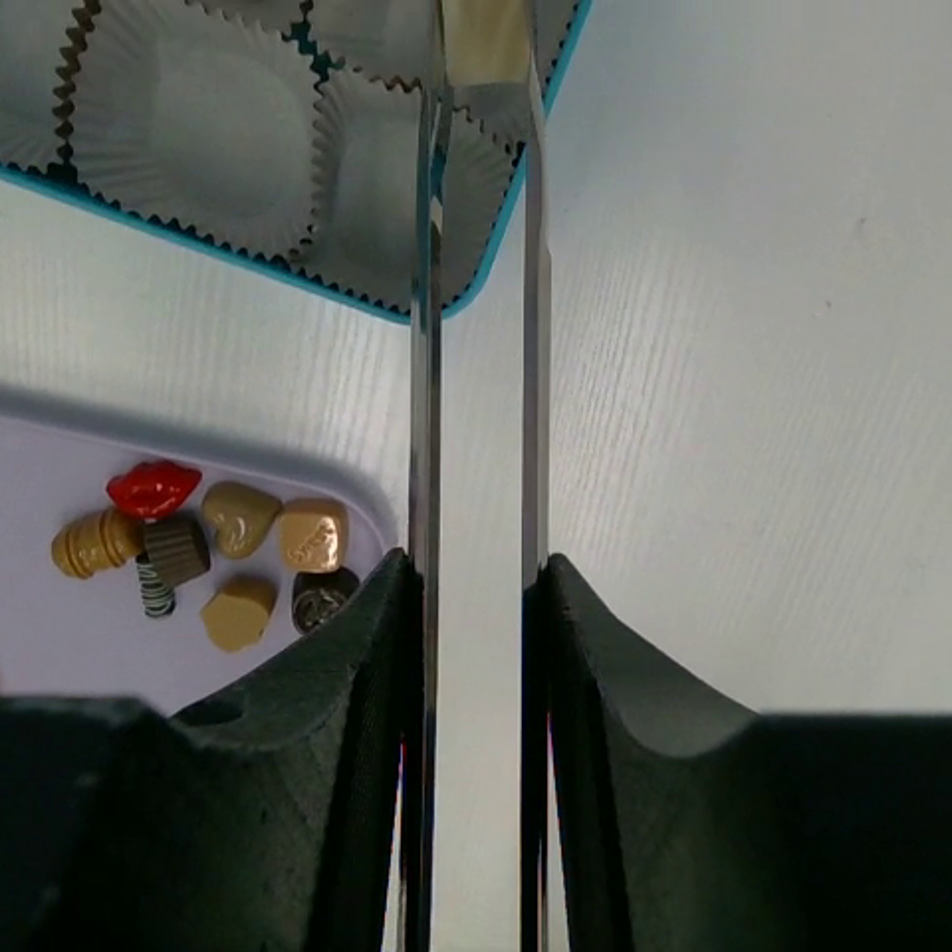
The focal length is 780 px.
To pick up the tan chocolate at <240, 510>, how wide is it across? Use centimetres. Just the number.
2.6
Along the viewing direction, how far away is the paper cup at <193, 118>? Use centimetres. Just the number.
24.2
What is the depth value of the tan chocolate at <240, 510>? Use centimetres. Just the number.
28.3
